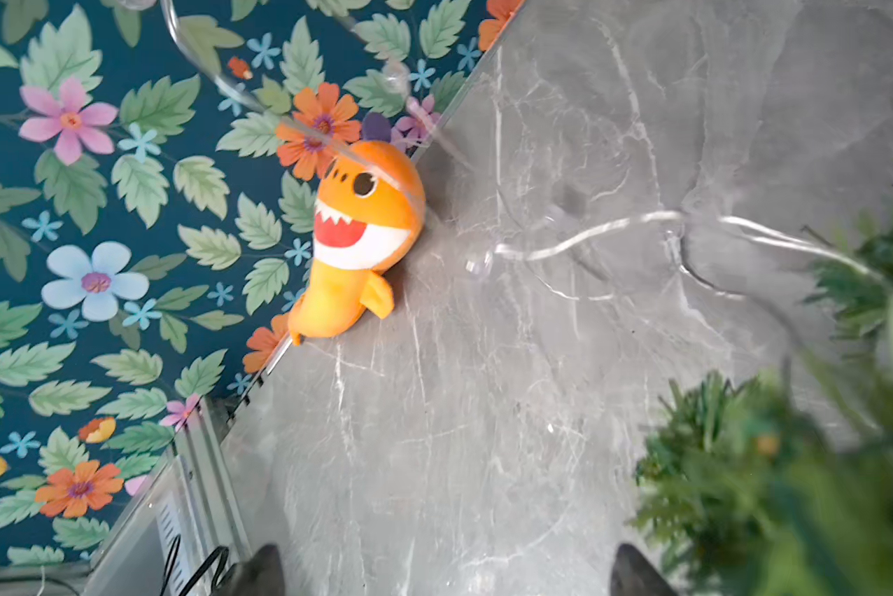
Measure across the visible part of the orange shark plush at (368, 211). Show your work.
Actual span ~ 17.7 cm
Edges: (341, 332), (385, 142)
Apparent span = sqrt((385 - 341)**2 + (332 - 142)**2) = 195 px
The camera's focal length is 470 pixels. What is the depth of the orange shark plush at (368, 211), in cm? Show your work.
Distance = focal length * actual span / apparent span = 470 * 17.7 / 195 = 42.7 cm
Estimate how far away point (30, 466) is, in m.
0.546
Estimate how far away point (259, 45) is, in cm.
45.7
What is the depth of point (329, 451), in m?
0.466
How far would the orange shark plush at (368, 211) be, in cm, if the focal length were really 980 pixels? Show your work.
Distance = focal length * actual span / apparent span = 980 * 17.7 / 195 = 89.0 cm
